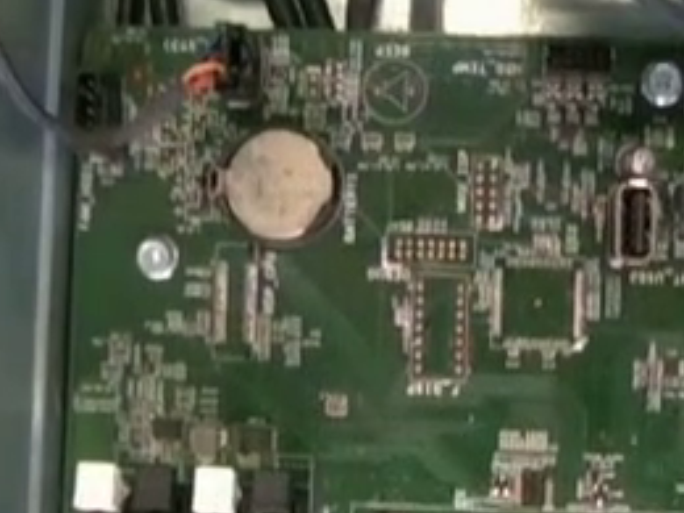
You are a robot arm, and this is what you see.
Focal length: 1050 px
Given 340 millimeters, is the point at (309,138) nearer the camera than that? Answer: yes
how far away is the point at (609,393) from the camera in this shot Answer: 191 millimeters
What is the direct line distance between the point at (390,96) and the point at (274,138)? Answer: 23 millimeters
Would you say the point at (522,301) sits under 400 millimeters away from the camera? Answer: yes
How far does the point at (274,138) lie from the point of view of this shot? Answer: 195 millimeters
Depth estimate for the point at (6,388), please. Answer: 190 millimeters
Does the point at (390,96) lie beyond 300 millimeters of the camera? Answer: no
